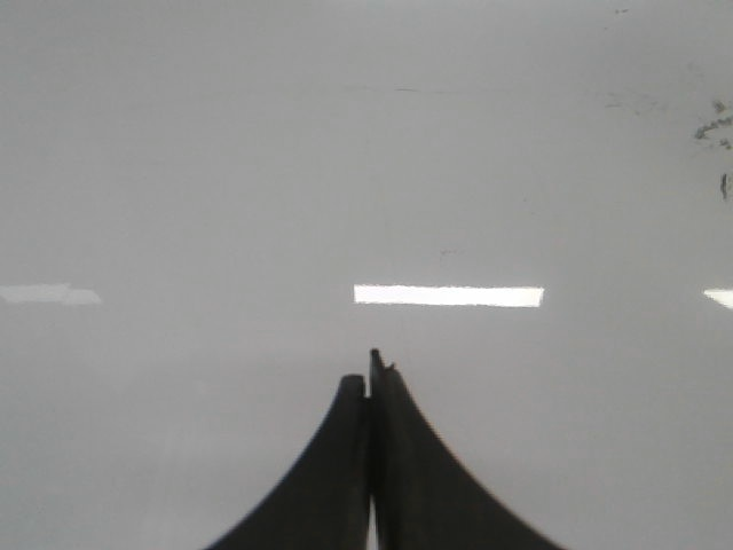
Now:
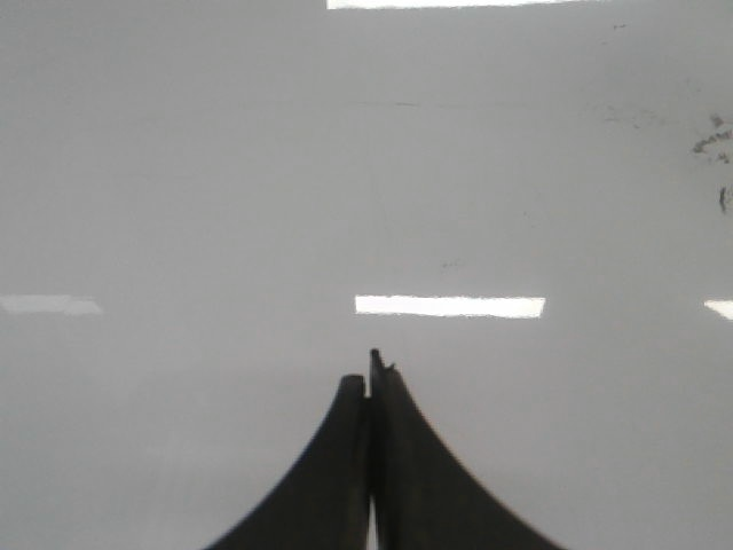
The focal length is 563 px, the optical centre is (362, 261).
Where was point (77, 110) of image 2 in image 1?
[72, 99]
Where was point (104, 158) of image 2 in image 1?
[100, 148]
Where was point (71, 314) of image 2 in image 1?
[69, 305]
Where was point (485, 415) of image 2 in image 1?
[484, 404]
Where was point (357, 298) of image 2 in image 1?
[356, 288]
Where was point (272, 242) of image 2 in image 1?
[270, 232]
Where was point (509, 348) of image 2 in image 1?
[508, 338]
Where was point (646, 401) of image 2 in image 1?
[645, 390]
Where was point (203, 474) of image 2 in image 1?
[203, 464]
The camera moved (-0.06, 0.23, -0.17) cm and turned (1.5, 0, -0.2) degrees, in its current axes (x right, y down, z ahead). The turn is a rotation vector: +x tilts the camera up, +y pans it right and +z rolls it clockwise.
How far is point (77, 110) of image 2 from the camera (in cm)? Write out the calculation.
In image 1: (72, 99)
Lens distortion: small
Corrected for the turn = (72, 99) rotated by (-1.5, 0, 0.2) degrees = (75, 114)
Parallax in y = 114 − 110 = 4 px, too small to triangulate
Estimated depth ≈ 35.5 cm
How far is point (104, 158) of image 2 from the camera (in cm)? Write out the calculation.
In image 1: (100, 148)
Lens distortion: small
Corrected for the turn = (100, 148) rotated by (-1.5, 0, 0.2) degrees = (102, 162)
Parallax in y = 162 − 158 = 4 px, too small to triangulate
Estimated depth ≈ 34.9 cm
